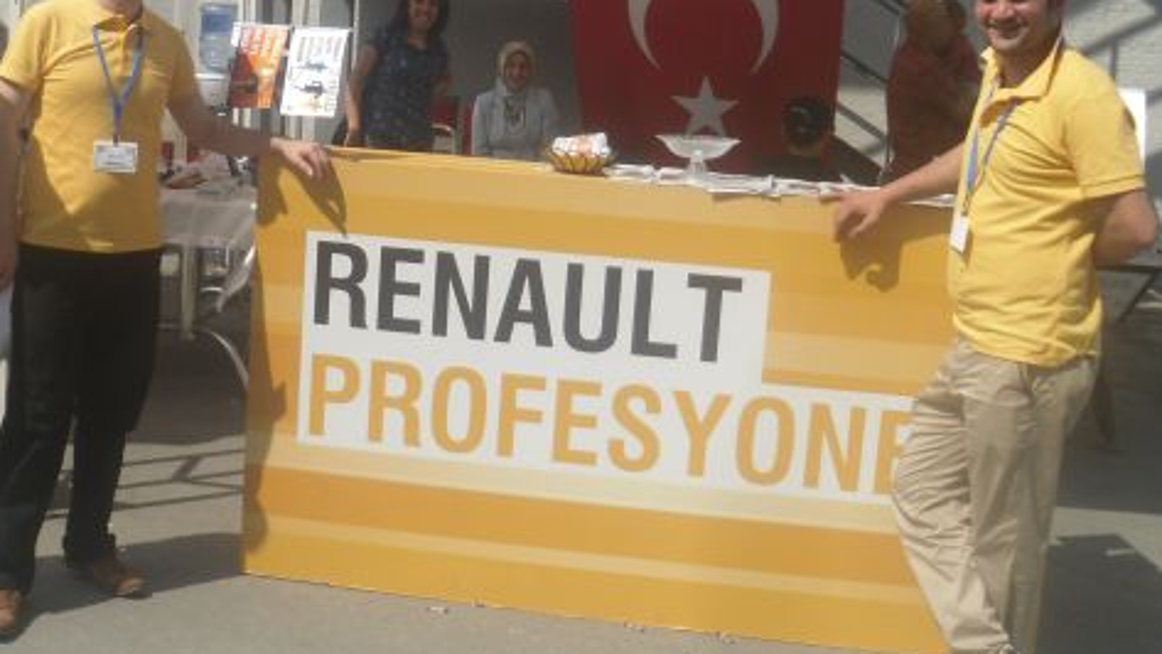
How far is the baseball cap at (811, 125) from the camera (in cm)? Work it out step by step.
Edges: (806, 96), (806, 147)
Real size ≈ 17.7 cm
Size in pixels = 147 - 96 = 51 px
Focal length ≈ 1540 px
Depth = focal length · real size / size in pixels = 1540 · 17.7 / 51 = 534.5 cm
